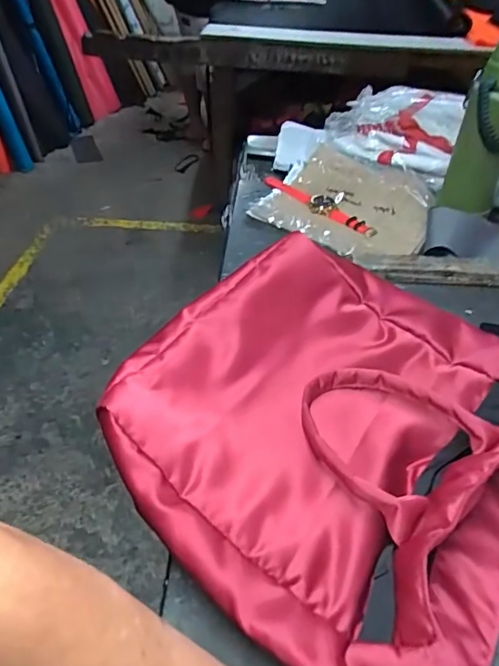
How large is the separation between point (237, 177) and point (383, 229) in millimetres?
373

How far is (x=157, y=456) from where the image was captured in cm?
44.1

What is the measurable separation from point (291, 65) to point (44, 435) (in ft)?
6.291

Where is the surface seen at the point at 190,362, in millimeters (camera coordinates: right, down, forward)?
(-61, 30, 525)

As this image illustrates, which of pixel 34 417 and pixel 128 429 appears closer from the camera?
pixel 128 429

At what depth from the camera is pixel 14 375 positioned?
1855mm

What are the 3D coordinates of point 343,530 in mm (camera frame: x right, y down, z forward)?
(83, 175, 450)

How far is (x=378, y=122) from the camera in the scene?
111.4cm

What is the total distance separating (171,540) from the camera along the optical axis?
411 millimetres

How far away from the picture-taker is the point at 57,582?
0.264 metres

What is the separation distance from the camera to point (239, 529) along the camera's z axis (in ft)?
1.409

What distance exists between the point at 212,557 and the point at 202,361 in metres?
0.195

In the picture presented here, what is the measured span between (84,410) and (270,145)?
1.080m

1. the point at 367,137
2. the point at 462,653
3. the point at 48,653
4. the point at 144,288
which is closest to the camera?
the point at 48,653

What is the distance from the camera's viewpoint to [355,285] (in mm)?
627

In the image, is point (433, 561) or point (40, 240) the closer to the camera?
point (433, 561)

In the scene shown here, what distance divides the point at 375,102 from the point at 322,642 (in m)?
1.087

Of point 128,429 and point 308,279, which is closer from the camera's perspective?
point 128,429

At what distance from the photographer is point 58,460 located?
1579mm

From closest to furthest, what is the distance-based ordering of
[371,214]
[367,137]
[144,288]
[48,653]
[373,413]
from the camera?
[48,653]
[373,413]
[371,214]
[367,137]
[144,288]

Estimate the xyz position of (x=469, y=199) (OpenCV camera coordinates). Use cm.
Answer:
(39.6, -24.1, 91.5)

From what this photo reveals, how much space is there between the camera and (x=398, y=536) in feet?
1.364

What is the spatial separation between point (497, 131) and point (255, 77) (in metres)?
1.834
